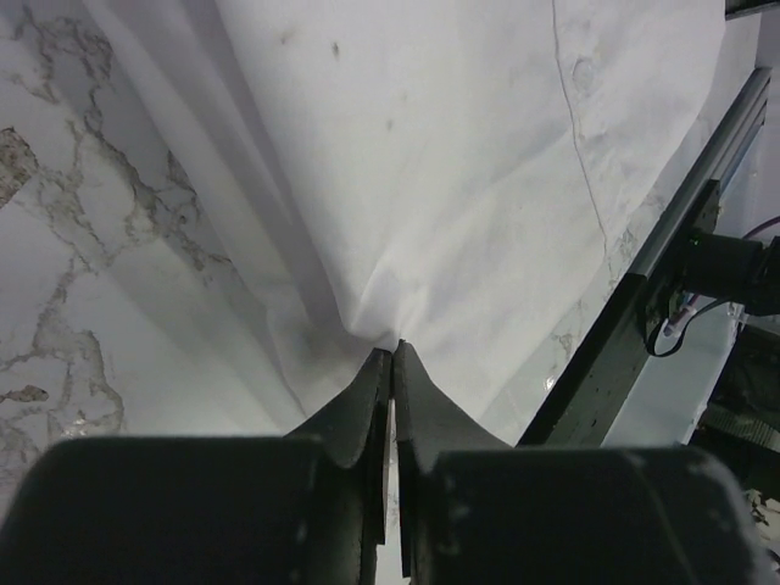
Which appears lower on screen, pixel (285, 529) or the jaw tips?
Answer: Pixel (285, 529).
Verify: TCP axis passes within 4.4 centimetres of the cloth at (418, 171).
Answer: Yes.
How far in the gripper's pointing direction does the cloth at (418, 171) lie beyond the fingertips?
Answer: ~51 millimetres.
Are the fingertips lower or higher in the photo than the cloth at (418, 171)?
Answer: Lower.
